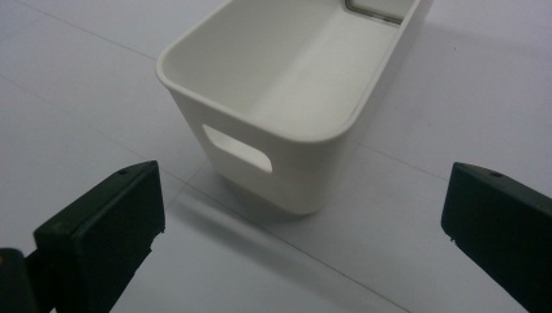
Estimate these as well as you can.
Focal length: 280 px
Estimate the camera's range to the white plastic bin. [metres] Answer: 0.246 m
